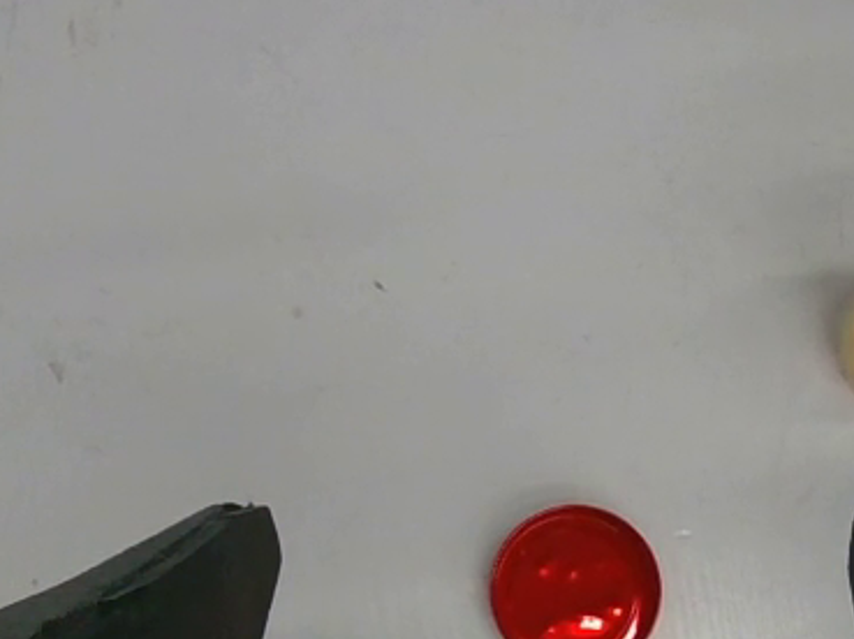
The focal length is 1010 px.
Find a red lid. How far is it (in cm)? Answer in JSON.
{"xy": [577, 577], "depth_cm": 38.5}
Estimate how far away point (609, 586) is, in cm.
38.5
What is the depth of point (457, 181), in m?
0.44
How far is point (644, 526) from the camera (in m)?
0.40
